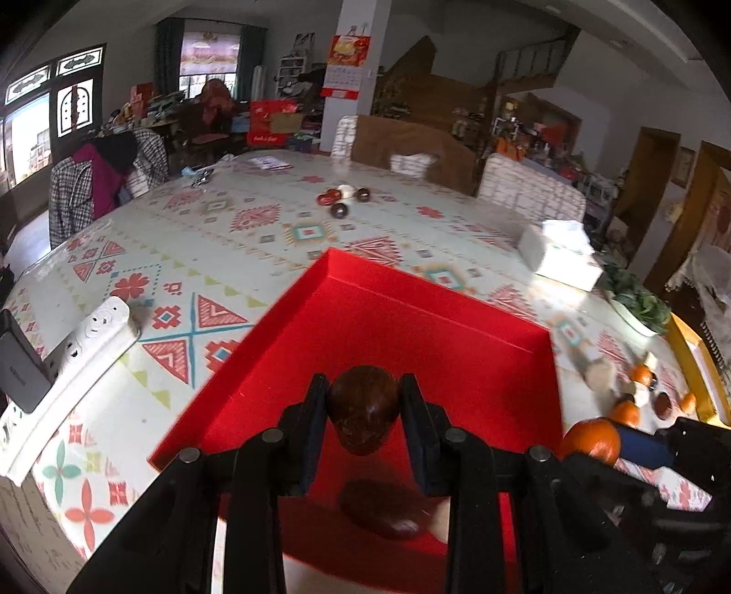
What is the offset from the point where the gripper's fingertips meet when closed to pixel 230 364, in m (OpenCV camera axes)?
(-0.085, 0.001, 0.032)

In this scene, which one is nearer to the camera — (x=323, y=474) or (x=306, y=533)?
(x=306, y=533)

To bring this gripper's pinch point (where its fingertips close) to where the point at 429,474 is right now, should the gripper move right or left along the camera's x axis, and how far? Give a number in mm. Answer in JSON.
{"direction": "right", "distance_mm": 19}

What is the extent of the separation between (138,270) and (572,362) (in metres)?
0.521

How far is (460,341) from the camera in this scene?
0.249m

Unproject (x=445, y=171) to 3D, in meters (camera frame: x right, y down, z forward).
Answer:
(0.259, -0.439, 0.799)

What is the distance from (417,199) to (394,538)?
21.78 inches

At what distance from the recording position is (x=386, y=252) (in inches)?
13.74

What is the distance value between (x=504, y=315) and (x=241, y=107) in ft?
12.483

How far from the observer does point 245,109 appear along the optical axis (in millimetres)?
2614

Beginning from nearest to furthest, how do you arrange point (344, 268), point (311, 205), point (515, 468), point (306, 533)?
point (515, 468) < point (306, 533) < point (344, 268) < point (311, 205)

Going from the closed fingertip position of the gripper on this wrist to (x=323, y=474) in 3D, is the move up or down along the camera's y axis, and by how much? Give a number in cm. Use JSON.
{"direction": "down", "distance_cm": 6.5}

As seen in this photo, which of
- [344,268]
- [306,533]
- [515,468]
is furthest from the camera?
[344,268]

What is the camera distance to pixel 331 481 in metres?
0.144

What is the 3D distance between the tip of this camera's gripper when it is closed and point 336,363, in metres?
0.083

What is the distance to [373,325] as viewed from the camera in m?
0.246

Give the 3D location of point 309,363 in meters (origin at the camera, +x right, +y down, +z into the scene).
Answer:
(-0.041, 0.042, 0.206)

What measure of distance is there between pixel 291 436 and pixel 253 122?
9.520ft

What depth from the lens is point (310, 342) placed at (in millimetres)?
220

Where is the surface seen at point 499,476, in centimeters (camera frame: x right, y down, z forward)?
(3.9, 4.9, 6.5)

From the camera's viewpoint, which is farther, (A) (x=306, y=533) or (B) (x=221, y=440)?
(B) (x=221, y=440)

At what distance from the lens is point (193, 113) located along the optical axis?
86.79 inches

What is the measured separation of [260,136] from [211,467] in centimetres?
287.5

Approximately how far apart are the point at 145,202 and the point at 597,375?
0.745 m

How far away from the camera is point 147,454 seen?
0.413 ft

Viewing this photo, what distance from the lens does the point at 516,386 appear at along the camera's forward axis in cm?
21.7

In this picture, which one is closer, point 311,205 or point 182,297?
point 182,297
